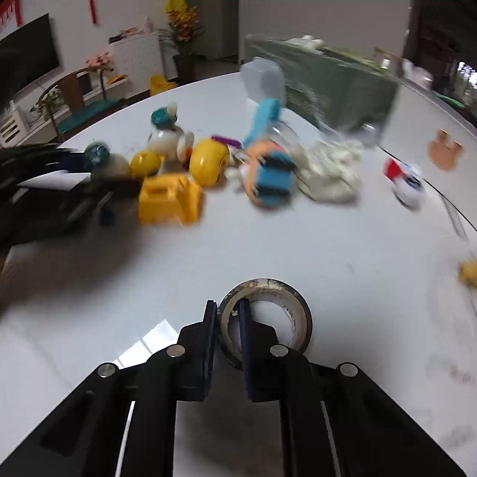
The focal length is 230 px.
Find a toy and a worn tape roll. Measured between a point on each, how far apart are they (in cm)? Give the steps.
Toy: at (168, 197), depth ~ 14.5 cm
Worn tape roll: at (272, 290), depth ~ 12.7 cm
Offset in the image plane ~ 8.8 cm
Depth offset = 14.5 - 12.7 = 1.8 cm
Distance = sqrt(offset in the image plane**2 + depth offset**2) = sqrt(8.8**2 + 1.8**2) = 9.0 cm
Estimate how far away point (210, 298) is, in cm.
13.2
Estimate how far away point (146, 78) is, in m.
1.807
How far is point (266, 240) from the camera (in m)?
0.153
